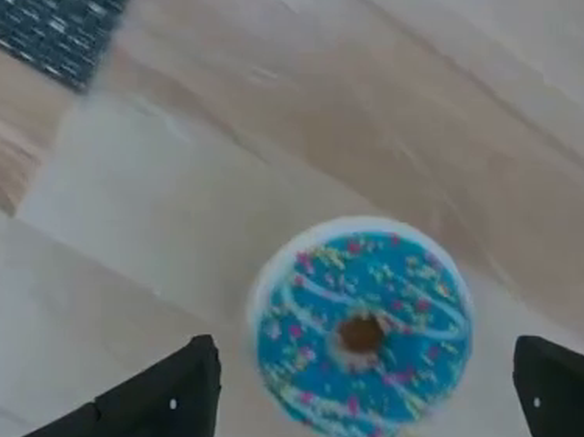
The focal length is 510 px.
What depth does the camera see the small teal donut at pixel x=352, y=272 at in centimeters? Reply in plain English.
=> It's 9.8 cm away.
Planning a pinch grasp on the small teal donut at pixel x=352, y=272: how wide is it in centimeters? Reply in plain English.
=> I'd say 4.4 cm.
